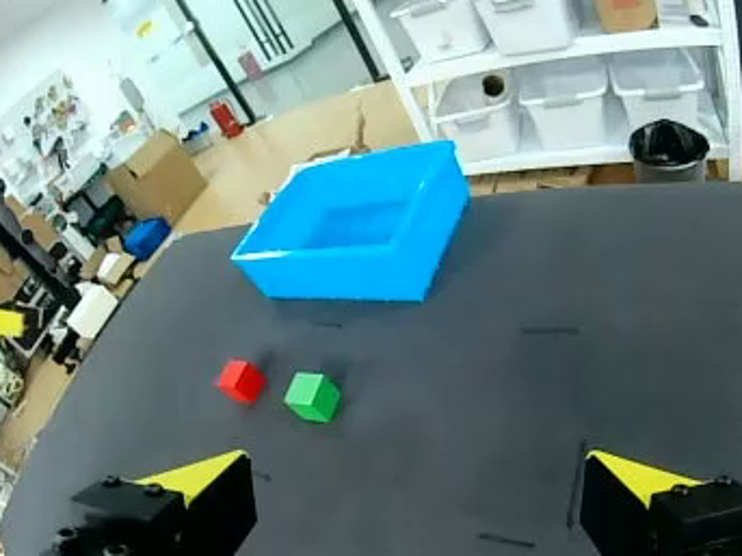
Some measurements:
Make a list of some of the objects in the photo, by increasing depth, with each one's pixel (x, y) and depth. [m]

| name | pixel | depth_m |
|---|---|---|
| green cube | [312, 396] | 0.349 |
| red cube | [239, 379] | 0.401 |
| blue plastic bin | [379, 226] | 0.529 |
| white metal shelf | [591, 42] | 1.151 |
| black trash can | [663, 152] | 1.268 |
| white plastic storage box | [654, 85] | 1.322 |
| white plastic storage box | [563, 100] | 1.356 |
| white plastic storage box | [481, 126] | 1.540 |
| cardboard box | [115, 267] | 2.694 |
| blue plastic bin | [143, 239] | 2.802 |
| cardboard box | [163, 180] | 2.924 |

